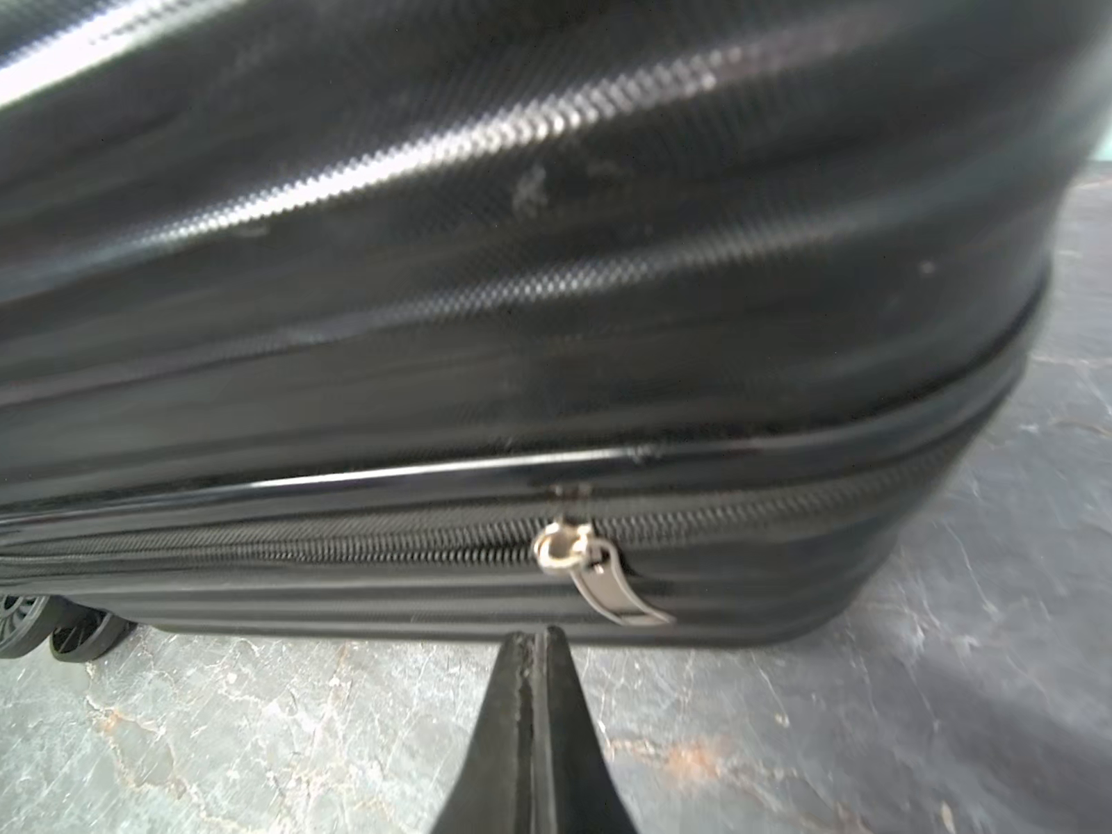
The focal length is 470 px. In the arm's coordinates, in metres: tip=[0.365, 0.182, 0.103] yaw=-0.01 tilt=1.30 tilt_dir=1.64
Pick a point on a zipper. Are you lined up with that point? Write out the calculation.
Zipper: pixel (381, 548)
Where the gripper would land, going straight down: (615, 780)
Gap right in the picture ≈ -0.031 m
Gap up in the picture ≈ 0.022 m
Picture right, in the arm's axes = (cos(yaw), sin(yaw)) = (cos(-0.01), sin(-0.01)) = (1.000, -0.010)
Picture up, in the arm's axes = (-sin(yaw), cos(yaw)) = (0.010, 1.000)
Move = gap right · picture right + gap up · picture up = -0.031 · (1.000, -0.010) + 0.022 · (0.010, 1.000) = (-0.031, 0.022) m
Goal = tip + move = (0.365, 0.182) + (-0.031, 0.022) = (0.334, 0.204) m
Length of the move = √((-0.031)² + 0.022²) = 0.038 m
Lined up (within 0.02 m)? 0.038 ≥ 0.02, so no
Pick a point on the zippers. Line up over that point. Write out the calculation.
Zippers: pixel (308, 552)
Where the gripper would land, going straight down: (615, 780)
Gap right in the picture ≈ -0.053 m
Gap up in the picture ≈ 0.025 m
Picture right, in the arm's axes = (cos(yaw), sin(yaw)) = (cos(-0.01), sin(-0.01)) = (1.000, -0.010)
Picture up, in the arm's axes = (-sin(yaw), cos(yaw)) = (0.010, 1.000)
Move = gap right · picture right + gap up · picture up = -0.053 · (1.000, -0.010) + 0.025 · (0.010, 1.000) = (-0.053, 0.026) m
Goal = tip + move = (0.365, 0.182) + (-0.053, 0.026) = (0.312, 0.208) m
Length of the move = √((-0.053)² + 0.026²) = 0.059 m
Lined up before the move (within 0.02 m)? 0.059 ≥ 0.02, so no
